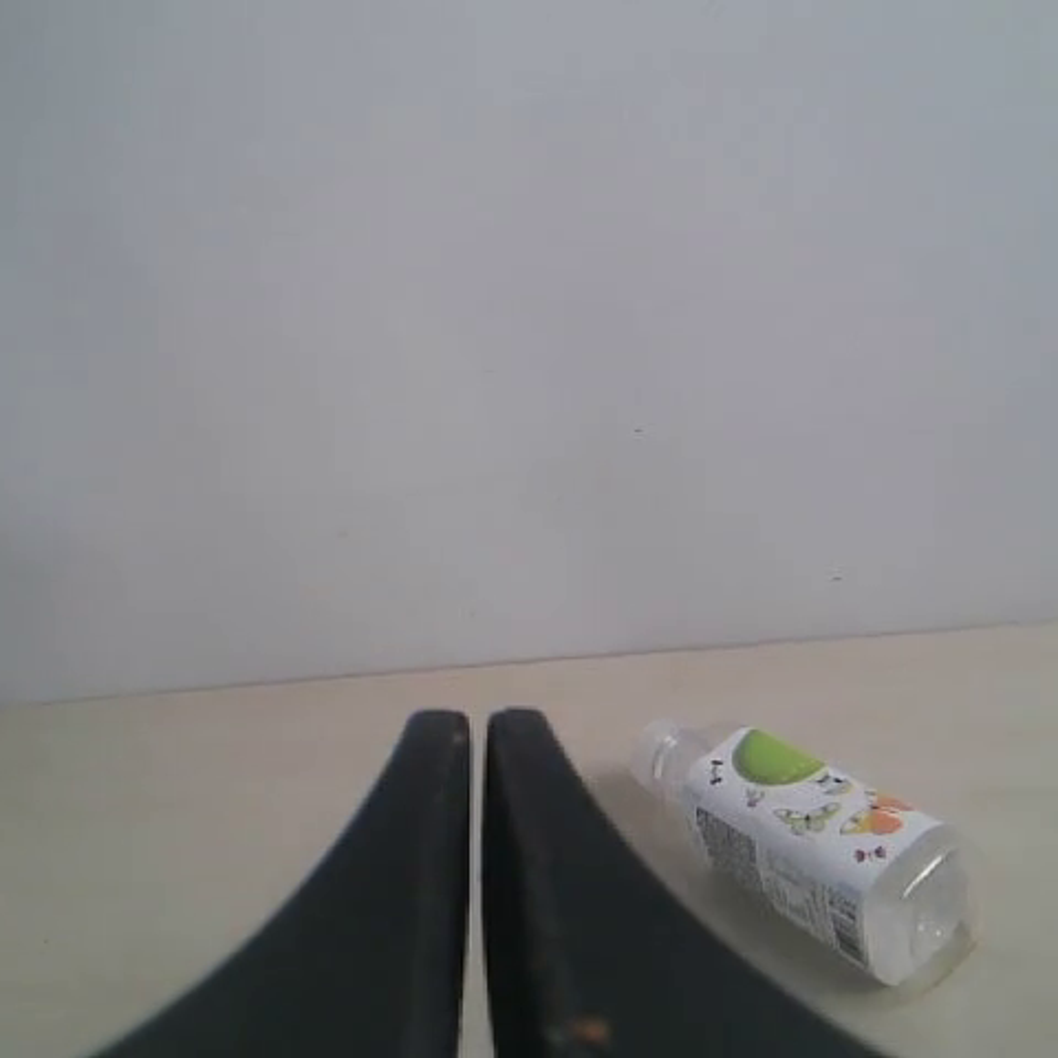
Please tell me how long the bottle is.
The actual length of the bottle is close to 0.176 m.
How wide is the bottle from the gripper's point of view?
To fit around the bottle, the fingers should spread 0.071 m.
